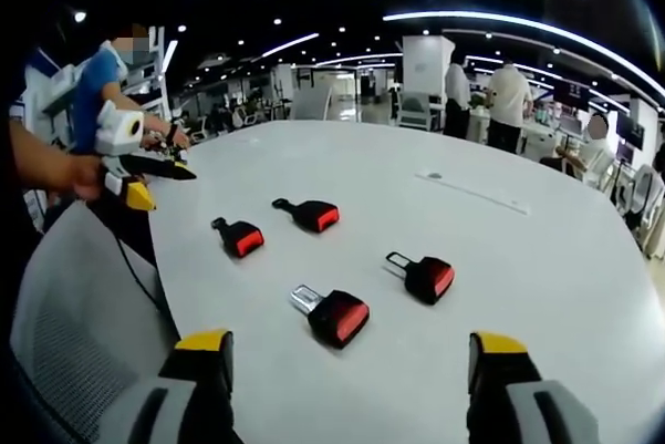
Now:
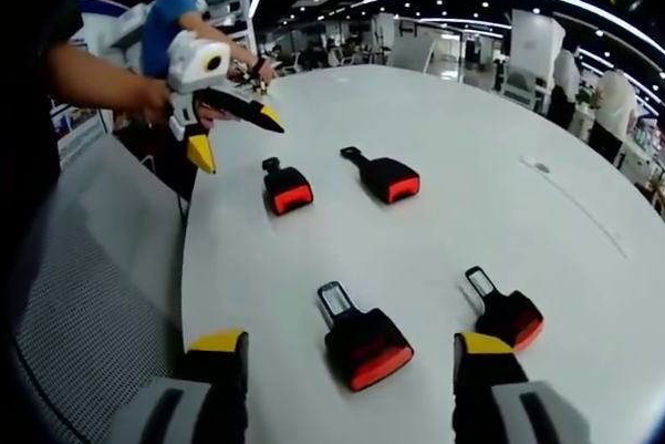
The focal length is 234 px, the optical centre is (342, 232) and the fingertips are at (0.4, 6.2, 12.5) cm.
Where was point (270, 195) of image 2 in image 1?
[230, 244]
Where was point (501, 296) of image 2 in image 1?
[416, 263]
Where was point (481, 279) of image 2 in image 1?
[399, 258]
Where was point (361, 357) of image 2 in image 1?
[336, 316]
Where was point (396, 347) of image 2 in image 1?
[356, 305]
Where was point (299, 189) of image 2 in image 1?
[252, 235]
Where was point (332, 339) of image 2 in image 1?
[312, 317]
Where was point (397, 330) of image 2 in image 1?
[352, 296]
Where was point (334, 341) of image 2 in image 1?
[314, 319]
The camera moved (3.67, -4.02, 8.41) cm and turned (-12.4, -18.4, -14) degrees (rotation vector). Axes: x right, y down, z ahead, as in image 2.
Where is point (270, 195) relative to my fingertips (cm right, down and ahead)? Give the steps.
Match in image 1: (230, 244)
Lens distortion: too large to triangulate
Estimated depth ≈ 25.8 cm
Right of the camera ≈ -8.2 cm
Down from the camera ≈ -4.2 cm
Offset = (right, down, depth) - fingertips = (-8.2, -4.2, 25.8) - (0.4, 6.2, 12.5) = (-8.6, -10.4, 13.3) cm
Would closing now pinch that exact spot? no
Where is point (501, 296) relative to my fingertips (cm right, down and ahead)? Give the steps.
Match in image 1: (416, 263)
Lens distortion: too large to triangulate
Estimated depth ≈ 15.4 cm
Right of the camera ≈ 13.1 cm
Down from the camera ≈ 5.2 cm
Offset = (right, down, depth) - fingertips = (13.1, 5.2, 15.4) - (0.4, 6.2, 12.5) = (12.7, -1.0, 2.9) cm
Would closing now pinch that exact spot? no
